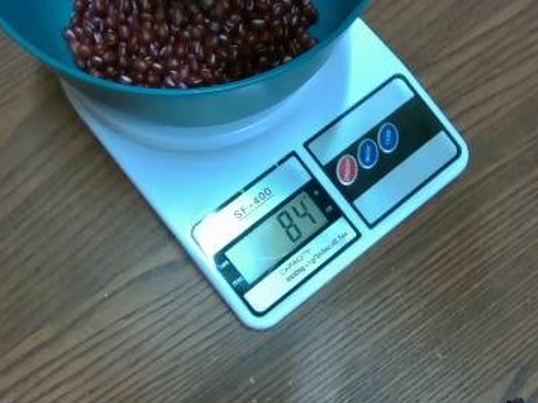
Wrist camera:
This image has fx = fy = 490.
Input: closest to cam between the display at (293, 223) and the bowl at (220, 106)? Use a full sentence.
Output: Of the two, the display at (293, 223) and the bowl at (220, 106), the one nearest the camera is the bowl.
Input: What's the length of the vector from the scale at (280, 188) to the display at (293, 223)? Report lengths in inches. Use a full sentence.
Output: Measured point to point, the scale at (280, 188) and the display at (293, 223) are 0.7 in apart.
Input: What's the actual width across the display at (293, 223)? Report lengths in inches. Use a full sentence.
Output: The true width of the display at (293, 223) is 0.8 in.
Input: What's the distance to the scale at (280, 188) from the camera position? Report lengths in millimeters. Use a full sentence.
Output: The distance from the camera to the scale at (280, 188) is 247 mm.
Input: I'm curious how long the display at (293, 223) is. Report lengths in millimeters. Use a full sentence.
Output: The real-world length of the display at (293, 223) comes to approximately 51 mm.
